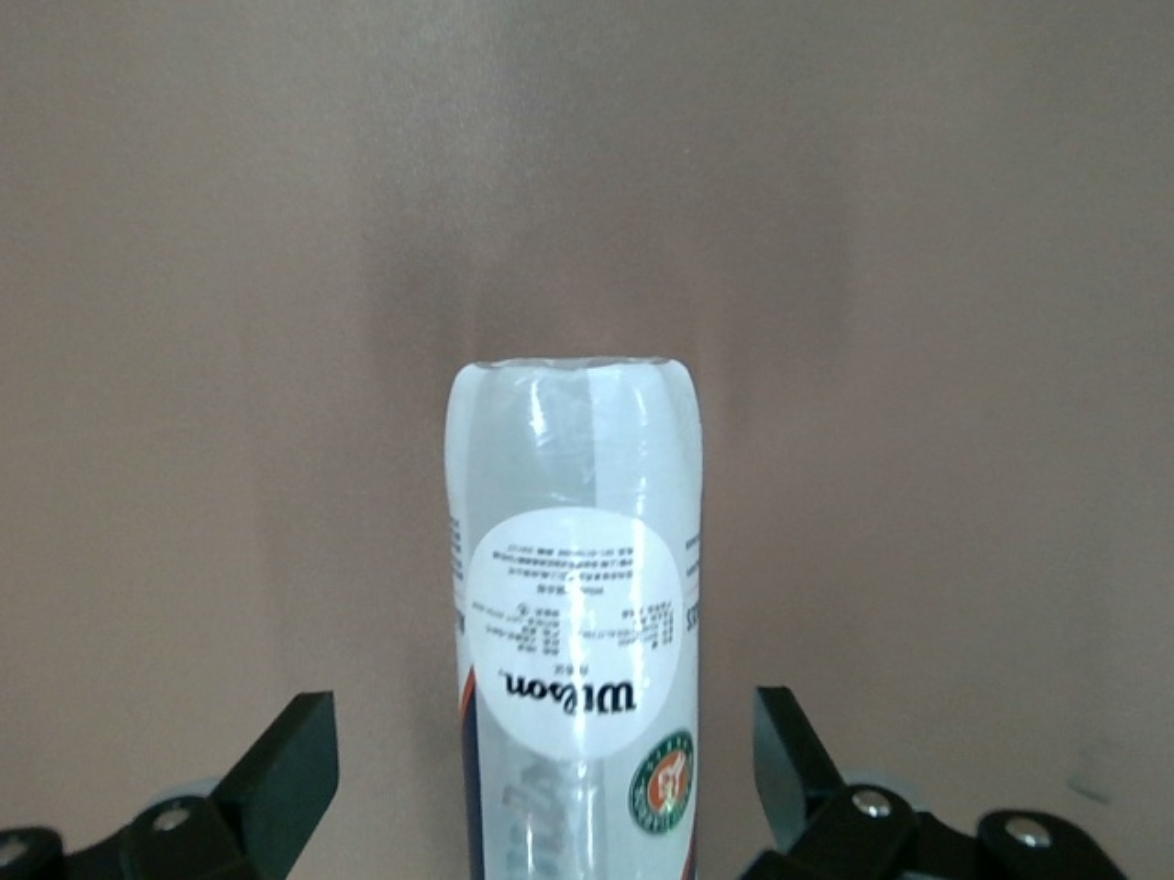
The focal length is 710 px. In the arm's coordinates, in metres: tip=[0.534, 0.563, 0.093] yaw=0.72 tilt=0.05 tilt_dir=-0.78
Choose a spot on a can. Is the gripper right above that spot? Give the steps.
Can: at (575, 660)
Spot straight below the gripper: (544, 701)
Error right in the picture ≈ 0.007 m
Error up in the picture ≈ 0.014 m
Picture right, in the arm's axes = (cos(yaw), sin(yaw)) = (cos(0.72), sin(0.72)) = (0.752, 0.659)
Picture up, in the arm's axes = (-sin(yaw), cos(yaw)) = (-0.659, 0.752)
Move = error right · picture right + error up · picture up = 0.007 · (0.752, 0.659) + 0.014 · (-0.659, 0.752) = (-0.004, 0.015) m
New position = tip + move = (0.534, 0.563) + (-0.004, 0.015) = (0.530, 0.578) m
Length of the move = √((-0.004)² + 0.015²) = 0.016 m
Lined up (within 0.02 m)? 0.016 < 0.02, so yes
